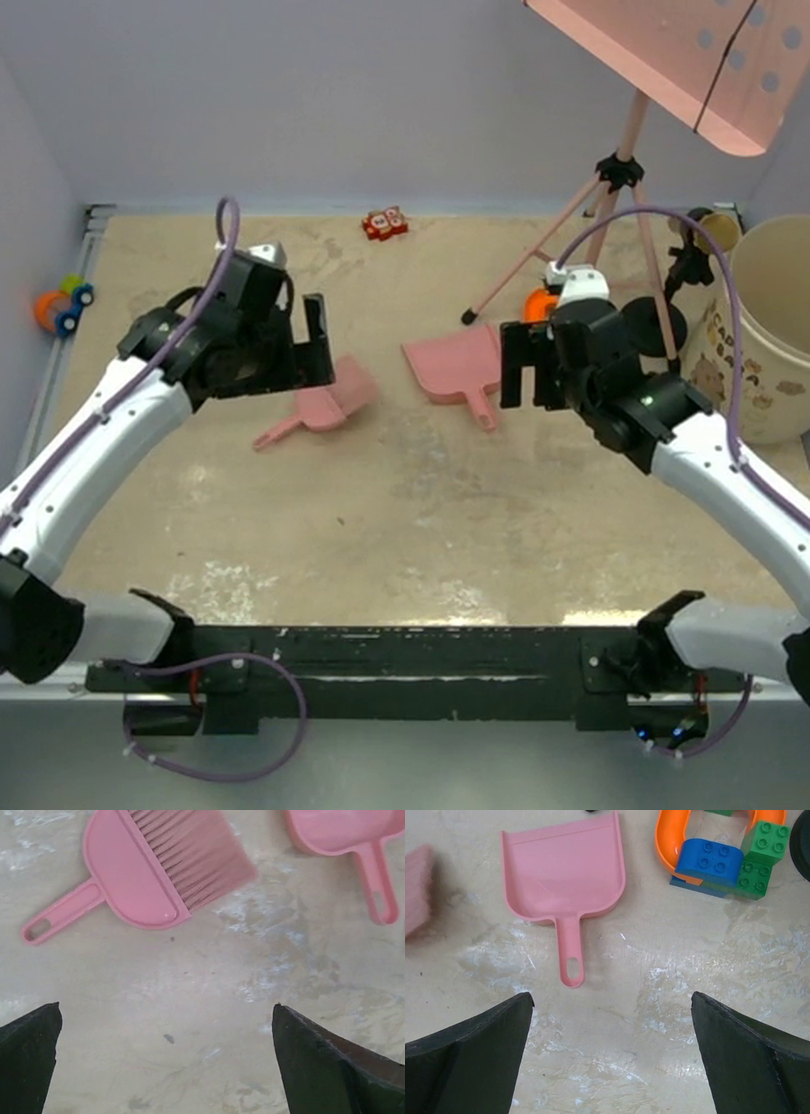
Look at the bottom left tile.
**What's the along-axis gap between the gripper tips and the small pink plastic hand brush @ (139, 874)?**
16.8 centimeters forward.

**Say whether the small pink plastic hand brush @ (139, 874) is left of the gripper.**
yes

